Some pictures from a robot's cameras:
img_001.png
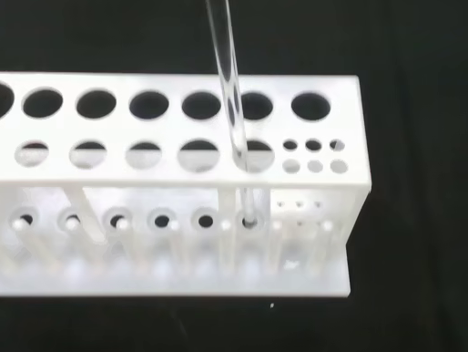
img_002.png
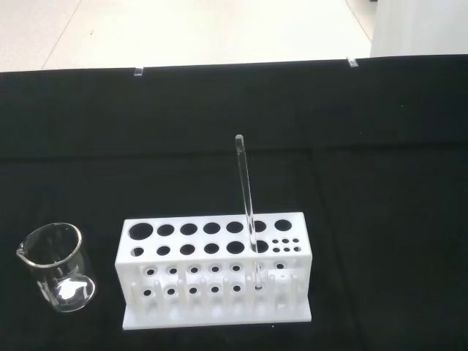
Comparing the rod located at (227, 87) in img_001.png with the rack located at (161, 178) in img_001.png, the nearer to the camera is the rod.
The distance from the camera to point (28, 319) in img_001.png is 33.2 cm.
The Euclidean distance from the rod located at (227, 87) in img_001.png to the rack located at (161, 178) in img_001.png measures 6.6 cm.
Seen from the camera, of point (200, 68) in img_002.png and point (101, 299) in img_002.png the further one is point (200, 68) in img_002.png.
